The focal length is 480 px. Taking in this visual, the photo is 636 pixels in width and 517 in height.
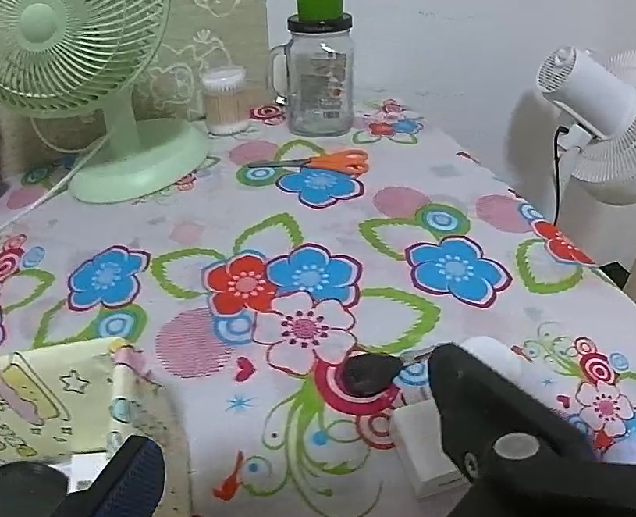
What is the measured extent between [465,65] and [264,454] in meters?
0.69

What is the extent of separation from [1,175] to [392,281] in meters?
0.55

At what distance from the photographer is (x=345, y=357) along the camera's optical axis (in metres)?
0.31

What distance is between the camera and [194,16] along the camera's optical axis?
54.9cm

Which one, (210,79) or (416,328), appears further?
(210,79)

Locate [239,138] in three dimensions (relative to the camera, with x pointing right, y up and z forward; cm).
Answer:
(-9.5, 14.6, 56.6)

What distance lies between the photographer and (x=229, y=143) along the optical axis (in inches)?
22.00

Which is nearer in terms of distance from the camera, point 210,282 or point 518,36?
point 210,282

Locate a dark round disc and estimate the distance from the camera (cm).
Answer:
[20, 500], 18.7 cm

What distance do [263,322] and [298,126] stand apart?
11.73 inches

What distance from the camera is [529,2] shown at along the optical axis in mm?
673

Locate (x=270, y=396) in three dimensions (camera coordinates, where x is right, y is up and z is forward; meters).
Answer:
(-0.030, -0.084, 0.285)

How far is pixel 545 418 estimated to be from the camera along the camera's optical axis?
72 mm

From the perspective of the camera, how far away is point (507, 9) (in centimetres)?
67.4

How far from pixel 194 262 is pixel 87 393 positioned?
0.19 meters

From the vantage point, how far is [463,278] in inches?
14.15

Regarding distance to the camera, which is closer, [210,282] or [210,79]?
[210,282]

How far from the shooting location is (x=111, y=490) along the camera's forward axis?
0.277 ft
